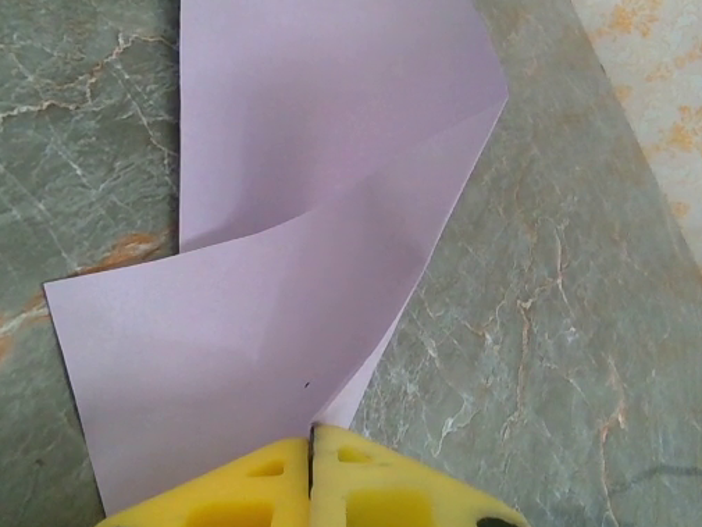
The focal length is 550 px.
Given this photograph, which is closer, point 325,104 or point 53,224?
point 53,224

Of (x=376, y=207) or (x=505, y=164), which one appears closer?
(x=376, y=207)

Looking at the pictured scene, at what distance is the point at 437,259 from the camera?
18.4 centimetres

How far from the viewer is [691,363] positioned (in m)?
0.377

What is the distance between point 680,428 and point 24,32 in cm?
35.1

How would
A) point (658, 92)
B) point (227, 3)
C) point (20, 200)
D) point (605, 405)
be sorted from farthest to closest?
point (658, 92)
point (605, 405)
point (227, 3)
point (20, 200)

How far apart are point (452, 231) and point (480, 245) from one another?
0.018 metres

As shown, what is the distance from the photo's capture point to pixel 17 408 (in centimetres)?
7.9

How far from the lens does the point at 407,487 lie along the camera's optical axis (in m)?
0.072

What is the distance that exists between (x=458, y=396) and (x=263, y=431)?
7.5 centimetres

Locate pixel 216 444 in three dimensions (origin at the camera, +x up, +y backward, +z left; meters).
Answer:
(-0.034, -0.102, 0.026)

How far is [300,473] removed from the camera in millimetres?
75

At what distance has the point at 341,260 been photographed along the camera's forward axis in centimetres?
14.5

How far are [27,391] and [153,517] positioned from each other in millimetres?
34

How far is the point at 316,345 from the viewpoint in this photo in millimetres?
128

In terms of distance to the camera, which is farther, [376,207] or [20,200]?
[376,207]

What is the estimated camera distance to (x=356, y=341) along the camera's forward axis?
138 mm

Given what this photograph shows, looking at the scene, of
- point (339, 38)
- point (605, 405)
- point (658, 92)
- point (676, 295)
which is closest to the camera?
point (339, 38)

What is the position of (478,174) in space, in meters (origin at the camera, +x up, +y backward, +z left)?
(0.037, -0.233, -0.053)

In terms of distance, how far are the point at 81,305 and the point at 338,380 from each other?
0.199 feet

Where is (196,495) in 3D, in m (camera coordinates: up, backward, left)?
(-0.030, -0.069, 0.020)

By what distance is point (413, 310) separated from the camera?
6.46 inches

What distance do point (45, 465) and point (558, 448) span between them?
0.174 m
